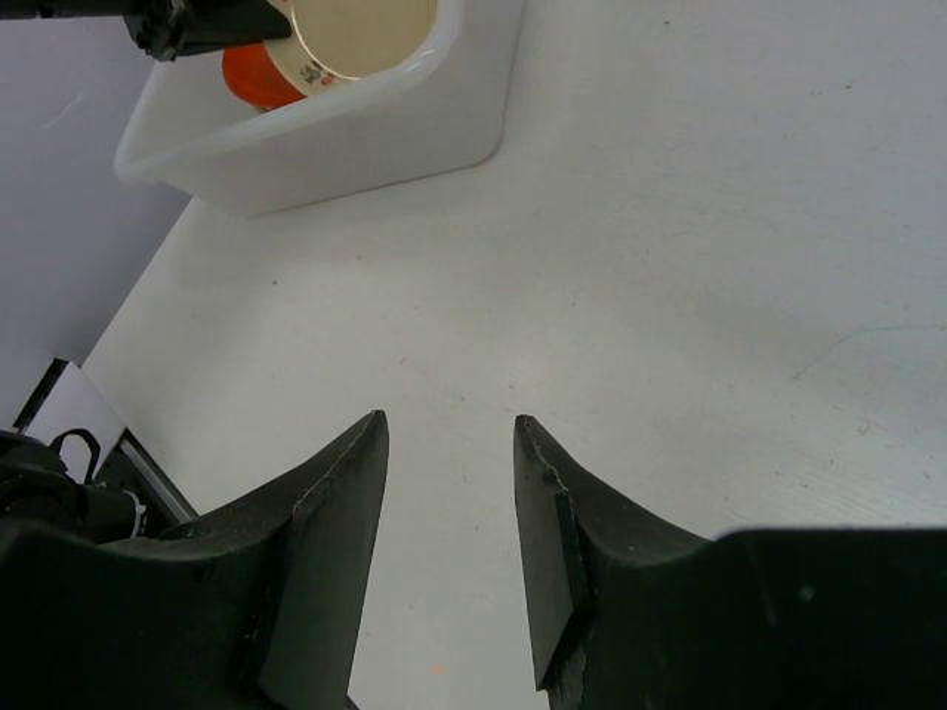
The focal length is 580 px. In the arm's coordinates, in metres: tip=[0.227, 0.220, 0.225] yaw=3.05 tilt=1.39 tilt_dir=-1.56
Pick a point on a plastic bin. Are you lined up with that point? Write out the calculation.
Plastic bin: at (425, 117)
Spot straight below the gripper: (651, 549)
Gap right in the picture ≈ -0.100 m
Gap up in the picture ≈ 0.297 m
Picture right, in the arm's axes = (cos(yaw), sin(yaw)) = (cos(3.05), sin(3.05)) = (-0.996, 0.091)
Picture up, in the arm's axes = (-sin(yaw), cos(yaw)) = (-0.091, -0.996)
Move = gap right * picture right + gap up * picture up = -0.100 * (-0.996, 0.091) + 0.297 * (-0.091, -0.996) = (0.073, -0.305) m
New position = tip + move = (0.227, 0.220) + (0.073, -0.305) = (0.300, -0.085) m
Distance to move = sqrt(0.073^2 + (-0.305)^2) = 0.314 m
Lined up (within 0.02 m)? 0.314 >= 0.02, so no
